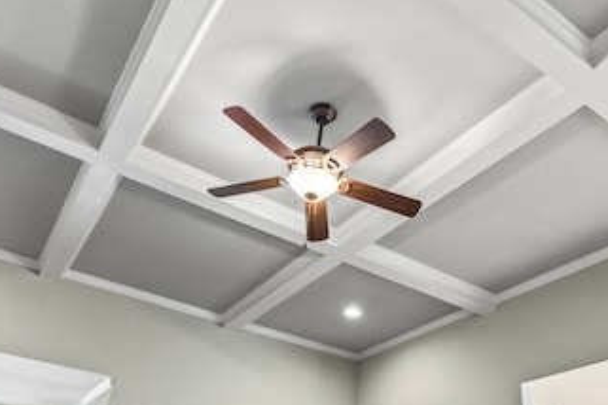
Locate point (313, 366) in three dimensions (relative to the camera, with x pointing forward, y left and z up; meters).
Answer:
(5.69, -0.11, -1.63)

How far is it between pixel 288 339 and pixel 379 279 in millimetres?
1593

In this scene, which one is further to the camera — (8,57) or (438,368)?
(438,368)

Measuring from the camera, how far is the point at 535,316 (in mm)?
4154

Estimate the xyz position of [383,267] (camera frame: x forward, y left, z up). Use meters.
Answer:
(4.08, -0.57, -0.47)

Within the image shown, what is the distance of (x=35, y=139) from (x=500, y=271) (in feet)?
10.2

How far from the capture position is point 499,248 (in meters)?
3.91

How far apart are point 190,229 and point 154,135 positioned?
96cm

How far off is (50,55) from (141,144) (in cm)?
64

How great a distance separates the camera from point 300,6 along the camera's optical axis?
2.51 m

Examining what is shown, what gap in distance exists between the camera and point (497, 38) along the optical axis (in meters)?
2.41

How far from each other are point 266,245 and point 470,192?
1.51 m

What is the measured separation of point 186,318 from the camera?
206 inches

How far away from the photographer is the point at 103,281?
16.2 ft

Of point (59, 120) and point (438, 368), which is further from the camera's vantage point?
point (438, 368)

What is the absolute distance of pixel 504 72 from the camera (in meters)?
2.66

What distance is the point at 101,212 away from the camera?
3900mm

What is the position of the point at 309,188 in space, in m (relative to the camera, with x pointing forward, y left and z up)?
(2.76, -0.04, 0.06)

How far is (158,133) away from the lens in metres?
3.29

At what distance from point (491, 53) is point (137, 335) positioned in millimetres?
3680

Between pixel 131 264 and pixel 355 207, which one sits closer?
pixel 355 207

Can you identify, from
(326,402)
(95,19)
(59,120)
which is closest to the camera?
(95,19)

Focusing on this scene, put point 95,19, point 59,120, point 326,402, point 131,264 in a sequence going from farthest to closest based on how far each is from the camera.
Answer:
1. point 326,402
2. point 131,264
3. point 59,120
4. point 95,19
